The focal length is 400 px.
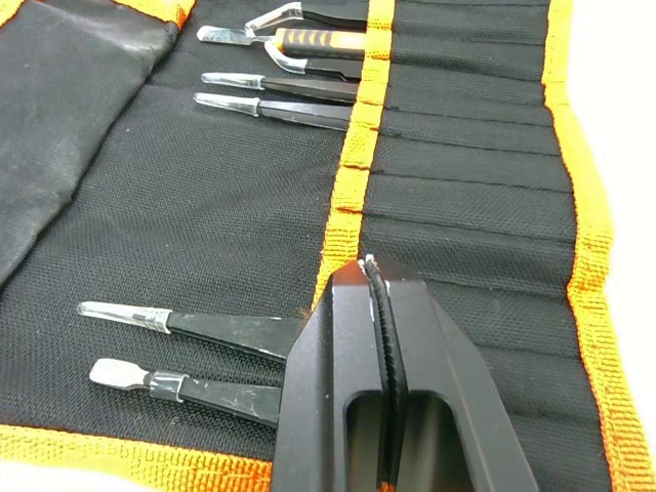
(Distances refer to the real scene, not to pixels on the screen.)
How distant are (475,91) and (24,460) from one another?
17.3 cm

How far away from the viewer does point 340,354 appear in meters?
0.06

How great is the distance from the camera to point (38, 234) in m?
0.12

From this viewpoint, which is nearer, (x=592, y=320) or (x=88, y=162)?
(x=592, y=320)

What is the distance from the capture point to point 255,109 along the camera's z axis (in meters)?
0.14

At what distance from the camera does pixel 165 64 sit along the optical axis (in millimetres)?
165

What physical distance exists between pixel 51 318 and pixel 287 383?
0.260 feet

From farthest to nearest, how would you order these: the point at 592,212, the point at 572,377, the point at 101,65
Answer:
the point at 101,65 → the point at 592,212 → the point at 572,377

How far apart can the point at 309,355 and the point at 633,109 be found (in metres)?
0.16

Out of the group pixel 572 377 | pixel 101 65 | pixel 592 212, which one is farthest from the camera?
pixel 101 65

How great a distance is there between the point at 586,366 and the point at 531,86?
0.11 metres

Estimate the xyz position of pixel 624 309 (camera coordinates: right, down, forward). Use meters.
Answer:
(0.076, 0.017, 0.101)

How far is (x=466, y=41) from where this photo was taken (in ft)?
0.53

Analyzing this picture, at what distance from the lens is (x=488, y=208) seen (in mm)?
114

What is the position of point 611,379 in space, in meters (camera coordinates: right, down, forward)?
(0.067, 0.032, 0.093)

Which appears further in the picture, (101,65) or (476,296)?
(101,65)

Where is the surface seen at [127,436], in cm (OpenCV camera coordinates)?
(-4.5, 4.3, 8.9)

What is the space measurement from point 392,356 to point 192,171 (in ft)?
0.32

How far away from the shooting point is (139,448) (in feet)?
0.29

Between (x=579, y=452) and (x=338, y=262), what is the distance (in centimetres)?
7.0

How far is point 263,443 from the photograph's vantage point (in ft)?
0.29

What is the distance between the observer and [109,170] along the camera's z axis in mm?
131

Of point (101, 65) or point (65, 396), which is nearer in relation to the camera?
point (65, 396)
